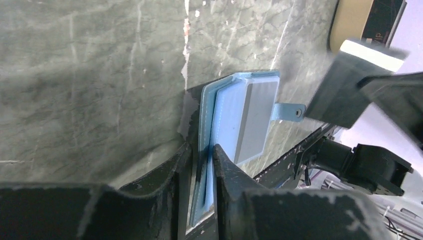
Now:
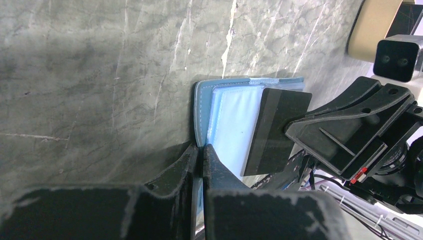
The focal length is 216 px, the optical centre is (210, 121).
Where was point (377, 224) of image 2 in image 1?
[384, 216]
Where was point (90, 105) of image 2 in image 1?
[50, 130]
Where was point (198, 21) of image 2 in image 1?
[150, 43]
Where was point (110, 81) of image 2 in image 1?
[67, 106]
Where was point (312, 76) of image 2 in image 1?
[291, 76]
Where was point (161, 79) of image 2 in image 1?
[119, 99]
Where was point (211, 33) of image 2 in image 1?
[166, 51]
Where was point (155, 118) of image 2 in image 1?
[119, 134]
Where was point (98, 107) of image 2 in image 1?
[58, 130]
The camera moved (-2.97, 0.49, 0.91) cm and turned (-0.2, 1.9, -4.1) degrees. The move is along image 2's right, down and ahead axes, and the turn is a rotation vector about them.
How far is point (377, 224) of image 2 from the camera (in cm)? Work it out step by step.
Same point in image 1: (384, 216)
Lens distortion: small
With the camera's turn undone = (384, 216) rotated by (0.2, -1.9, 4.1) degrees = (365, 224)
Parallax in x = 365 - 377 = -12 px
Pixels from centre = 365 - 210 = 155 px
Depth = (focal length * move right - pixels from centre * move ahead) / parallax = (216 * (-2.97) - 155 * 0.91) / (-12) = (-641.52 - 141.05) / (-12) = -782.57 / (-12) = 65.2 cm
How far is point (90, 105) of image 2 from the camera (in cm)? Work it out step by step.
Same point in image 1: (50, 130)
Lens distortion: small
With the camera's turn undone = (50, 130) rotated by (0.2, -1.9, 4.1) degrees = (38, 117)
Parallax in x = 38 - 90 = -52 px
Pixels from centre = 38 - 210 = -172 px
Depth = (focal length * move right - pixels from centre * move ahead) / parallax = (216 * (-2.97) - (-172) * 0.91) / (-52) = (-641.52 - (-156.52)) / (-52) = -485 / (-52) = 9.3 cm
